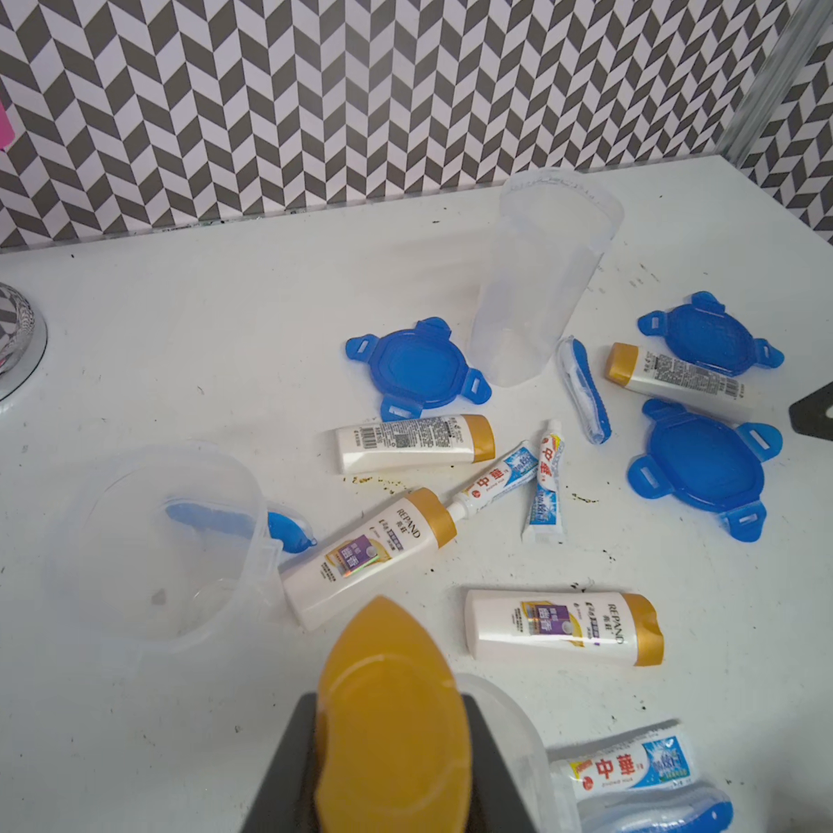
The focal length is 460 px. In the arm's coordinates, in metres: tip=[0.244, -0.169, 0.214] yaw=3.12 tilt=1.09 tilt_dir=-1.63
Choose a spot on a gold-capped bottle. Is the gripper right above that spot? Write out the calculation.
Gold-capped bottle: at (382, 648)
Where the gripper would land: (366, 710)
Gap right in the picture ≈ 0.001 m
Gap up in the picture ≈ 0.006 m
Picture right, in the arm's axes = (cos(yaw), sin(yaw)) = (cos(3.12), sin(3.12)) = (-1.000, 0.022)
Picture up, in the arm's axes = (-sin(yaw), cos(yaw)) = (-0.022, -1.000)
Move = gap right × picture right + gap up × picture up = 0.001 × (-1.000, 0.022) + 0.006 × (-0.022, -1.000) = (-0.001, -0.006) m
Target = tip + move = (0.244, -0.169) + (-0.001, -0.006) = (0.243, -0.175) m
Distance to move = √((-0.001)² + (-0.006)²) = 0.006 m
Lined up (within 0.02 m)? 0.006 < 0.02, so yes
